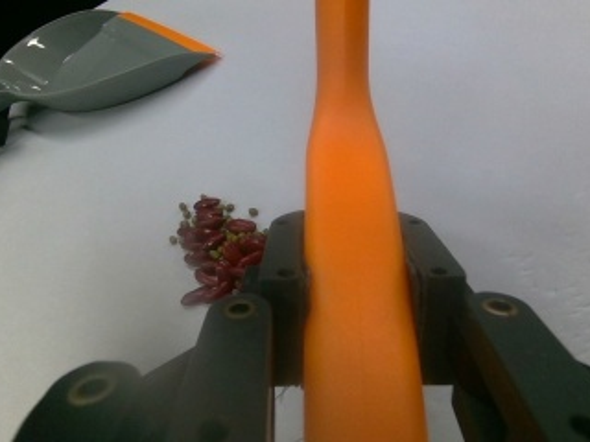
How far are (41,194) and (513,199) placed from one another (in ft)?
0.97

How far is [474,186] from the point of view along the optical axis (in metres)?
0.20

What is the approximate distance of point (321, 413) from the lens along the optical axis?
2.70 inches

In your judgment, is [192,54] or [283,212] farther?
[192,54]

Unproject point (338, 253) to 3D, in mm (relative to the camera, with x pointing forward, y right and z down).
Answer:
(87, 10, 7)

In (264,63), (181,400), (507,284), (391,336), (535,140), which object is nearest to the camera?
(181,400)

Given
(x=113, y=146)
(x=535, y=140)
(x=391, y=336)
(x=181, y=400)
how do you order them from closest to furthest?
(x=181, y=400)
(x=391, y=336)
(x=535, y=140)
(x=113, y=146)

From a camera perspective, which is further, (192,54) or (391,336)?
(192,54)

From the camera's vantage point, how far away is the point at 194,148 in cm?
27.6

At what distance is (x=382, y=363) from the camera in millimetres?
71

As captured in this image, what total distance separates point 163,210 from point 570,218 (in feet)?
0.71

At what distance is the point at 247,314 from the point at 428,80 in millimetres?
247

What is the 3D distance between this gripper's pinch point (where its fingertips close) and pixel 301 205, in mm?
111

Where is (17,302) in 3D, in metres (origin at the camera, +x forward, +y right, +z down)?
(0.224, -0.152, 0.045)

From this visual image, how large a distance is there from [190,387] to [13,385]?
0.625 ft

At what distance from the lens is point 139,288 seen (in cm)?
21.1

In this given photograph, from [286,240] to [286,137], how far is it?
17.8cm

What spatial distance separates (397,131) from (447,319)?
0.18 meters

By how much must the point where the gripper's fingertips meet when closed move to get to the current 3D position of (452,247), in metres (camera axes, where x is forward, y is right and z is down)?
(0.072, 0.061, 0.006)

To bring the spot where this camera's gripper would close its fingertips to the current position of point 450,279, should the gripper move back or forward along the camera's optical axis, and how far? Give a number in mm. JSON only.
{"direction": "back", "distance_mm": 38}

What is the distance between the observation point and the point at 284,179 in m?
0.24

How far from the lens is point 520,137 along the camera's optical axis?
217 millimetres

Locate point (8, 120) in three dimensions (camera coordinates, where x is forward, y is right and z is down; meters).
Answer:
(0.326, -0.229, -0.081)

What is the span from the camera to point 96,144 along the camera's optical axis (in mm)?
307

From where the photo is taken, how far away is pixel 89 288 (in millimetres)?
219

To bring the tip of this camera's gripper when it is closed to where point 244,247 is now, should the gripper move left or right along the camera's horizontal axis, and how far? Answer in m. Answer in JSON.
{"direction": "left", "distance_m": 0.038}

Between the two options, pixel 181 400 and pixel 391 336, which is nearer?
pixel 181 400
